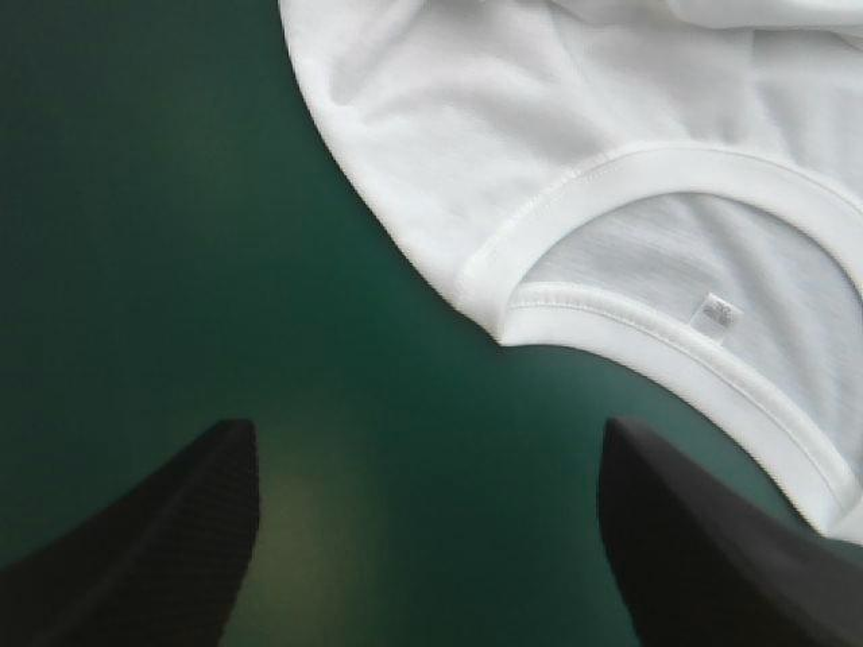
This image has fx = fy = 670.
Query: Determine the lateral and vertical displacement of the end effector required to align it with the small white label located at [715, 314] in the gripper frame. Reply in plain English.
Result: It's 0.114 meters to the right and 0.031 meters down in the gripper's frame.
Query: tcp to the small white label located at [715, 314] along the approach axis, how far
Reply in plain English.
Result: 0.143 meters in the pointing direction.
